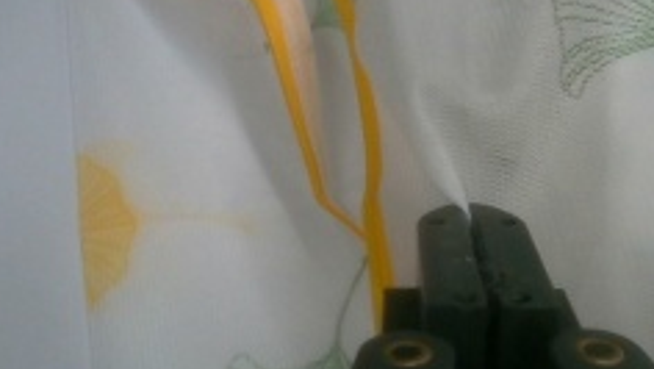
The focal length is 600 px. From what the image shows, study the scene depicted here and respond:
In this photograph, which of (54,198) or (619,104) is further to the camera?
(54,198)

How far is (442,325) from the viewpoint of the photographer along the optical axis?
77mm

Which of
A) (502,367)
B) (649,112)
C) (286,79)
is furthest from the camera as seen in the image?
(286,79)

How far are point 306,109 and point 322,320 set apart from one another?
58 mm

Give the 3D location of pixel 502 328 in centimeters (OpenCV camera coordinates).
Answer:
(2.3, 1.9, 7.5)

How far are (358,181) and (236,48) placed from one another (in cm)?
5.7

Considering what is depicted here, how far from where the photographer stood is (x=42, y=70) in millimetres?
208

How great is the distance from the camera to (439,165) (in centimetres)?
13.6

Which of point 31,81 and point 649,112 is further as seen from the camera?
point 31,81

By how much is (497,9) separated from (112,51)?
11.6cm

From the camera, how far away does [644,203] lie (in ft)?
0.408

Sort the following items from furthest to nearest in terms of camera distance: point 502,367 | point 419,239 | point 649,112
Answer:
point 649,112 → point 419,239 → point 502,367

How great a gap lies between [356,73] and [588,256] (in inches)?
3.04

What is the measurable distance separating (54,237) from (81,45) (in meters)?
0.061

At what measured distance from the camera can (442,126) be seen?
14.5 centimetres

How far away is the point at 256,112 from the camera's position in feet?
0.588

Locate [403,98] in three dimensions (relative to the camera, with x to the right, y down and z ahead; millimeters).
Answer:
(19, -21, 147)

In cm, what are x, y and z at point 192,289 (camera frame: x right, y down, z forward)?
(-3.6, 2.9, 16.9)

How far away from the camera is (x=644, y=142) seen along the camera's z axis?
0.128m

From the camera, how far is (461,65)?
0.492 ft

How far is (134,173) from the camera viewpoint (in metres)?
0.183

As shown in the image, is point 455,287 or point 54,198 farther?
point 54,198
